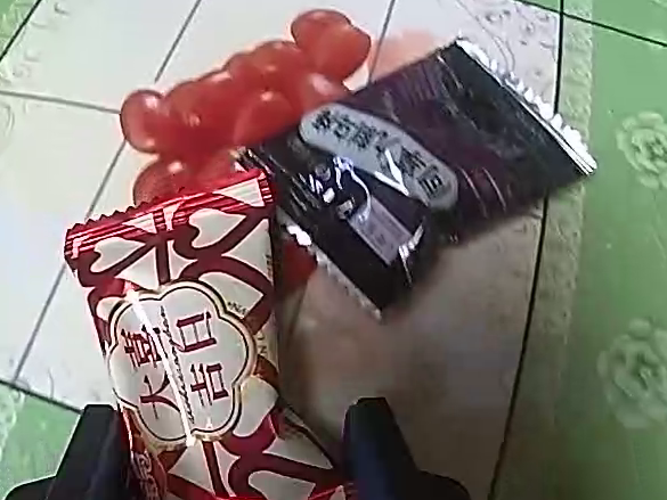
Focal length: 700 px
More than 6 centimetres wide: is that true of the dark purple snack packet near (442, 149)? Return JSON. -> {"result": false}
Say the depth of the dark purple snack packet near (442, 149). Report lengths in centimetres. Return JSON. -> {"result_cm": 13.3}
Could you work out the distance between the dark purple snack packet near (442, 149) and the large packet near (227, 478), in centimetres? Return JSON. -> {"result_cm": 7.4}
